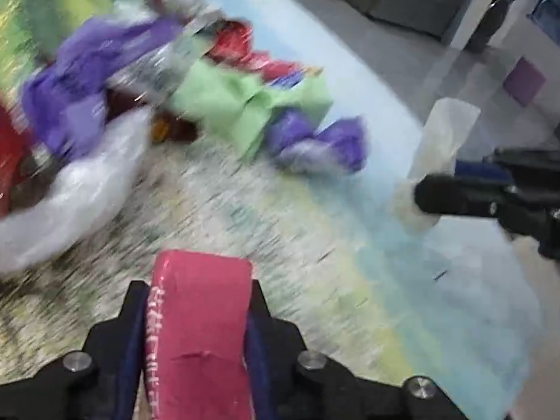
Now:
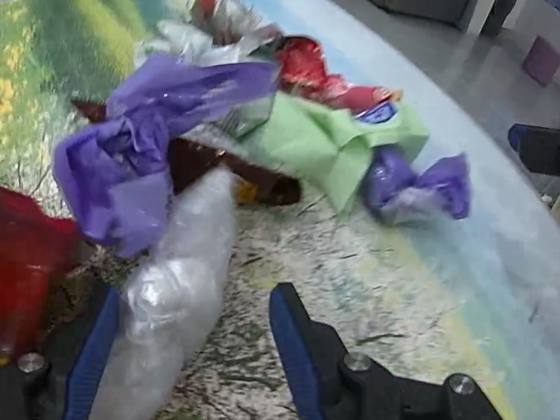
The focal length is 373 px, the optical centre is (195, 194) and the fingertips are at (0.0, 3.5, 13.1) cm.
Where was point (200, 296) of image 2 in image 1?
[105, 184]
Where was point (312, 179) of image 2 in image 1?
[219, 127]
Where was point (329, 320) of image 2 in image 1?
[221, 238]
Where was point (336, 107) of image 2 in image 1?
[251, 73]
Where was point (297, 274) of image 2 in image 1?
[198, 196]
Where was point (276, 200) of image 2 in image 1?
[186, 140]
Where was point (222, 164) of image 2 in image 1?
[141, 103]
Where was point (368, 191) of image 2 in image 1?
[269, 141]
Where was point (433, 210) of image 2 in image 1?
[327, 162]
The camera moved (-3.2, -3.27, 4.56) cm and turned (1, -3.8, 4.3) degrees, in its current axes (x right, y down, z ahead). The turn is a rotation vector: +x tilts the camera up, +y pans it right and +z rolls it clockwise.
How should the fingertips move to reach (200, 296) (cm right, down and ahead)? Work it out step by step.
Match in image 1: (105, 184)
Lens distortion: small
Corrected for the turn = (105, 184) rotated by (-1, 3.8, -4.3) degrees = (131, 196)
Parallax in y = 196 - 296 = -100 px
Pixels from centre = 196 - 194 = 2 px
Depth = (focal length * move down - pixels from centre * move ahead) / parallax = (373 * (-3.27) - 2 * 4.56) / (-100) = (-1219.71 - 9.12) / (-100) = -1228.83 / (-100) = 12.3 cm
Right of the camera = (x - centre x) * depth / focal length = (200 - 195) * 12.3 / 373 = 0.2 cm
Down from the camera = (y - centre y) * depth / focal length = (296 - 194) * 12.3 / 373 = 3.4 cm
From the fingertips = (right, down, depth) - fingertips = (0.2, 3.4, 12.3) - (0.0, 3.5, 13.1) = (0.2, -0.1, -0.8) cm
If I closed now, would that point be between the fingertips? yes
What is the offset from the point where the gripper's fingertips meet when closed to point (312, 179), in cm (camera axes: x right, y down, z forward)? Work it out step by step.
Match in image 1: (219, 127)
Lens distortion: small
Corrected for the turn = (219, 127) rotated by (-1, 3.8, -4.3) degrees = (239, 131)
Parallax in x = 239 - 312 = -73 px
Pixels from centre = 239 - 195 = 44 px
Depth = (focal length * move right - pixels from centre * move ahead) / parallax = (373 * (-3.2) - 44 * 4.56) / (-73) = (-1193.6 - 200.64) / (-73) = -1394.24 / (-73) = 19.1 cm
Right of the camera: about 6.2 cm
Down from the camera: about -0.8 cm
From the fingertips = (right, down, depth) - fingertips = (6.2, -0.8, 19.1) - (0.0, 3.5, 13.1) = (6.2, -4.3, 6.0) cm
If I closed now, would that point be between the fingertips? no
